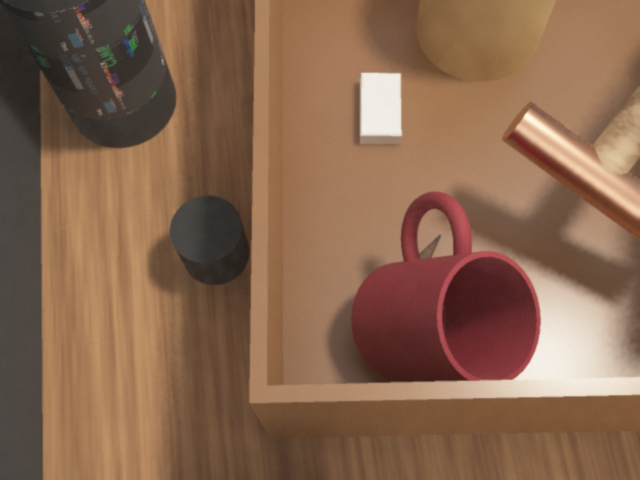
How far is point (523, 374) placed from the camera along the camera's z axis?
1.613 ft

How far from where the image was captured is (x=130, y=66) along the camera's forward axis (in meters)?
0.486

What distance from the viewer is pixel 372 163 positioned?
0.547 metres

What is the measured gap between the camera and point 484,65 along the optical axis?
1.805 ft

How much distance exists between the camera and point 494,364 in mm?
440

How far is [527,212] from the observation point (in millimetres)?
531

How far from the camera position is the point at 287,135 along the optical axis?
1.826ft

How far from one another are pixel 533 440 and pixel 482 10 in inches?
10.40

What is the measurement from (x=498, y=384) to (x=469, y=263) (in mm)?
91

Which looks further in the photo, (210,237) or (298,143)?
(298,143)

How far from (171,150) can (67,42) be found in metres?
0.128

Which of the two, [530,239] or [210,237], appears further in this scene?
[530,239]

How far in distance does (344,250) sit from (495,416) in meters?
0.154

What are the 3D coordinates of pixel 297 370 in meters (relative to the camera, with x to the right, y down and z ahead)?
(-0.014, 0.081, 0.496)

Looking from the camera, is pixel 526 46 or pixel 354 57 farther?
pixel 354 57

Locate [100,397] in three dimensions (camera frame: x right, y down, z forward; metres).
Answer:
(-0.136, 0.097, 0.496)

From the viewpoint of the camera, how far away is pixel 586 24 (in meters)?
0.584
